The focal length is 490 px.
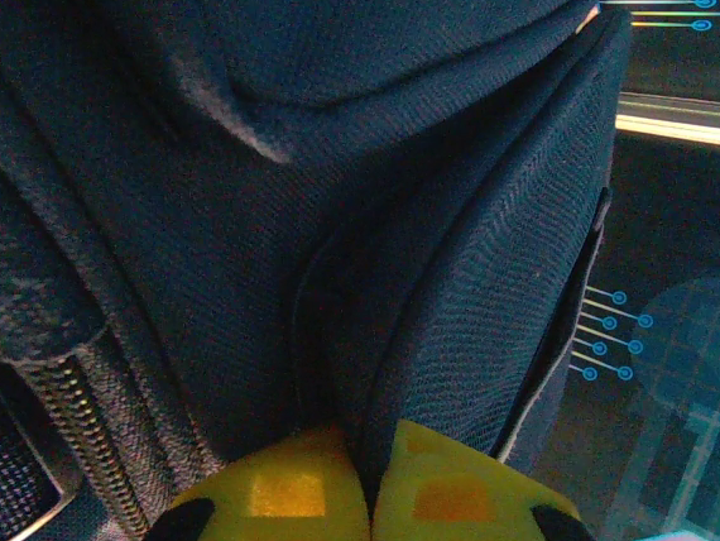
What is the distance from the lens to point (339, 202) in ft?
0.281

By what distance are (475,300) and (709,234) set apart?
27.09 inches

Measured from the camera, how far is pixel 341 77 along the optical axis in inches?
2.90

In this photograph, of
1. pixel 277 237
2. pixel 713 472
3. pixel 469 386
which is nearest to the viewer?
pixel 277 237

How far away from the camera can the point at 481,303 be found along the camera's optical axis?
0.314ft

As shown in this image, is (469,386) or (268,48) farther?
(469,386)

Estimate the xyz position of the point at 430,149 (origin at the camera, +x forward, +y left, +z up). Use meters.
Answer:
(0.091, -0.013, 0.022)

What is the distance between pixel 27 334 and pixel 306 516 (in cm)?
4.3

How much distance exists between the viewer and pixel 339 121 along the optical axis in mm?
75

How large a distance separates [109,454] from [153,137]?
0.055 meters

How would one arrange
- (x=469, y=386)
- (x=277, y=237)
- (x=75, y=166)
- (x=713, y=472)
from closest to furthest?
(x=75, y=166) → (x=277, y=237) → (x=469, y=386) → (x=713, y=472)

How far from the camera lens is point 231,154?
0.069 metres

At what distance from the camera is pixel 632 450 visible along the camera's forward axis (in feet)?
2.048

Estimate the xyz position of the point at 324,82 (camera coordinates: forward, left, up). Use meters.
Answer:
(0.072, 0.005, 0.028)

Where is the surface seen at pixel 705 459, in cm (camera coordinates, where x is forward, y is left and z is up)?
(58.6, -41.9, -22.9)

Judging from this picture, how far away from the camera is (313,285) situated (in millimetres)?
90

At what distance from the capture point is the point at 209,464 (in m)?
0.091

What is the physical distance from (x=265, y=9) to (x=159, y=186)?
2.8 centimetres

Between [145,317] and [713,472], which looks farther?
[713,472]

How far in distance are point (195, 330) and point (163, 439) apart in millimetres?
23

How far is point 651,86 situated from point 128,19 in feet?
2.437

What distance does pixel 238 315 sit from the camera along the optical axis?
0.082 meters

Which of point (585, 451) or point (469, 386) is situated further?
point (585, 451)
